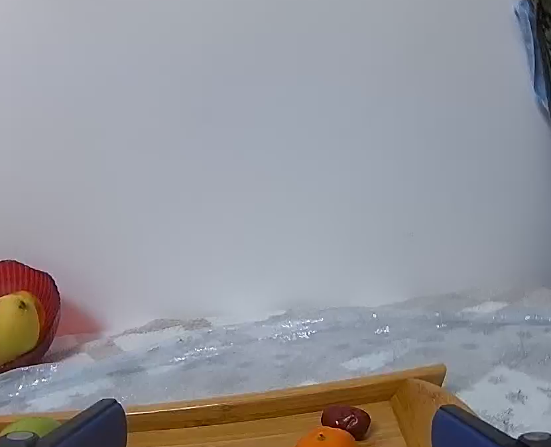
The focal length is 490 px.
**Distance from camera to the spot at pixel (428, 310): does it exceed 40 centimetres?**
yes

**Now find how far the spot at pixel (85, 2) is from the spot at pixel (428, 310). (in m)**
about 0.619 metres

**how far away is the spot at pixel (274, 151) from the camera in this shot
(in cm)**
about 64.6 centimetres

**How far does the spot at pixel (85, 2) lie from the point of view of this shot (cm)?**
about 62.5 centimetres

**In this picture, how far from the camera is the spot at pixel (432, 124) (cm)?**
about 63.0 centimetres

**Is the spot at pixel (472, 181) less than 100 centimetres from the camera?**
yes

